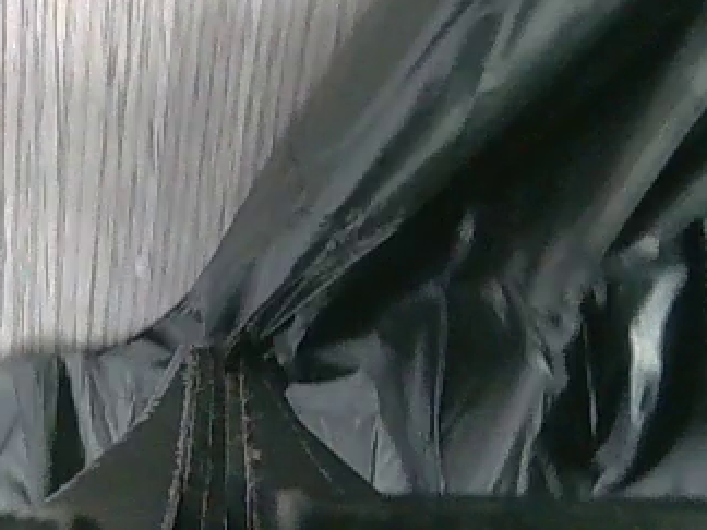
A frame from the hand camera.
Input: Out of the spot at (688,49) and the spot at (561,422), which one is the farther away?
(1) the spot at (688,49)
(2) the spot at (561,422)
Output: (2) the spot at (561,422)
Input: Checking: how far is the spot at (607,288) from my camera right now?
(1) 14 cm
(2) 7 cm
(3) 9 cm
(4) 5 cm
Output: (1) 14 cm
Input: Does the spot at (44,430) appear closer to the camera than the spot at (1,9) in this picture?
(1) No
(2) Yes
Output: (1) No
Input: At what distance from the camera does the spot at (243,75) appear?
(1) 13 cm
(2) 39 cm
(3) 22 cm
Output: (1) 13 cm
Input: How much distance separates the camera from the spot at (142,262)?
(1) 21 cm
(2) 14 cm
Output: (2) 14 cm
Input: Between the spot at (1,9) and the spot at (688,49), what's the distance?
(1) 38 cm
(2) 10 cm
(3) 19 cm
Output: (2) 10 cm
